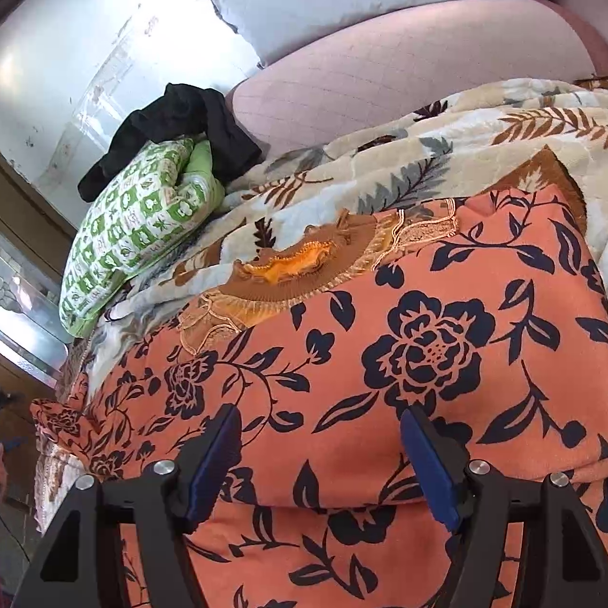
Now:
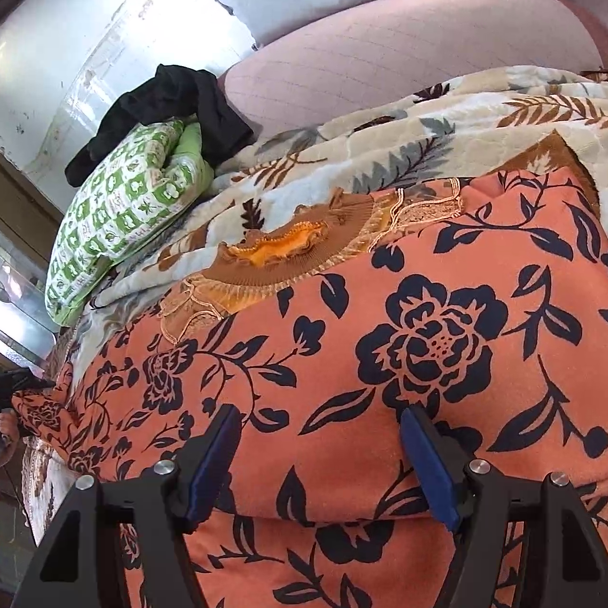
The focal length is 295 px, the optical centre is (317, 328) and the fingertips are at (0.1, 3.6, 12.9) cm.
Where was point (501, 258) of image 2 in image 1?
[490, 274]
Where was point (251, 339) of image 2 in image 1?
[267, 350]
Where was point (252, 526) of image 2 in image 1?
[271, 515]
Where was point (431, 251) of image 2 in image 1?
[428, 269]
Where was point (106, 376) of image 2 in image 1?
[126, 385]
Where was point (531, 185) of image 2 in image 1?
[519, 204]
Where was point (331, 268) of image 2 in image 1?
[339, 285]
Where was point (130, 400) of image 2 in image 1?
[151, 407]
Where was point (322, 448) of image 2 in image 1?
[333, 444]
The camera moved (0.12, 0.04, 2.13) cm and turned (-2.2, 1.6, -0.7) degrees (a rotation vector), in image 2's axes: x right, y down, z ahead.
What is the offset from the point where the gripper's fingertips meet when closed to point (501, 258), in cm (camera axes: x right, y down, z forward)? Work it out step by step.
In image 1: (490, 274)
Lens distortion: too large to triangulate
Depth ≈ 12.7 cm
Right of the camera ≈ 9.4 cm
Down from the camera ≈ -3.6 cm
Offset = (right, down, depth) − fingertips = (9.4, -3.6, 12.7) − (0.1, 3.6, 12.9) = (9.3, -7.2, -0.2) cm
Is that point where the fingertips would close? no
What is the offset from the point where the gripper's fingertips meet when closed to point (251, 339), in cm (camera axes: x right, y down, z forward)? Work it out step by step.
In image 1: (267, 350)
Lens distortion: small
Without the rotation = (267, 350) rotated by (2.2, -1.6, 0.7) degrees = (258, 338)
Shift in x = 258 − 251 = 7 px, too small to triangulate
Depth ≈ 18.2 cm
Right of the camera = (x − centre x) × depth / focal length = (251 − 317) × 18.2 / 295 = -4.1 cm
Down from the camera = (y − centre y) × depth / focal length = (339 − 328) × 18.2 / 295 = 0.7 cm
Offset = (right, down, depth) − fingertips = (-4.1, 0.7, 18.2) − (0.1, 3.6, 12.9) = (-4.2, -2.9, 5.3) cm
Is that point where the fingertips would close? no
